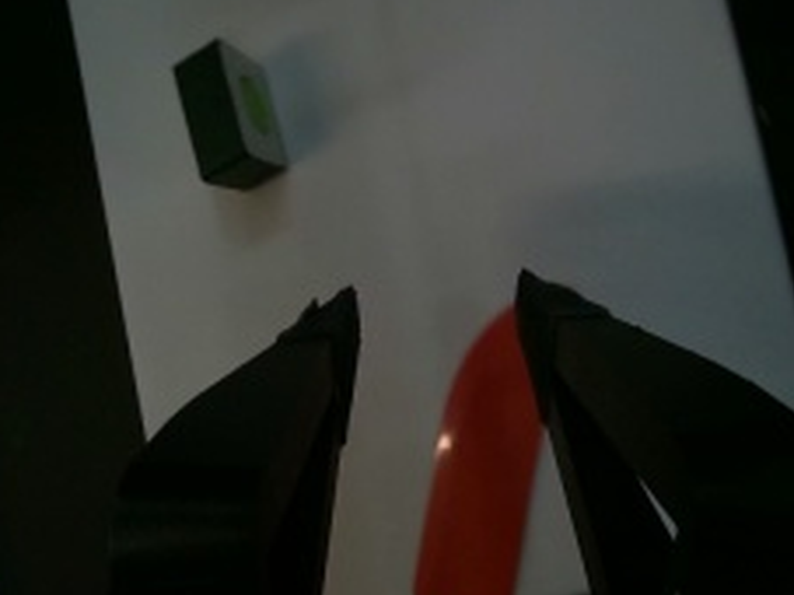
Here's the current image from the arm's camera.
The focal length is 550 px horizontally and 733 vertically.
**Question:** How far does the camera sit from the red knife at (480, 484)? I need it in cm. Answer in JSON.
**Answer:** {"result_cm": 22.0}

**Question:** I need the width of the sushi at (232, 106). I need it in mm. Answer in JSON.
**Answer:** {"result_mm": 34}

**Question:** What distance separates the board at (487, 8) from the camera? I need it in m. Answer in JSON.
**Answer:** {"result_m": 0.223}

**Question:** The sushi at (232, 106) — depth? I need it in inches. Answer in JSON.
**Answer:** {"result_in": 8.5}

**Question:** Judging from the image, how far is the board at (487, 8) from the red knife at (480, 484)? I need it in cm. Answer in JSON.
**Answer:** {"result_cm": 14.4}

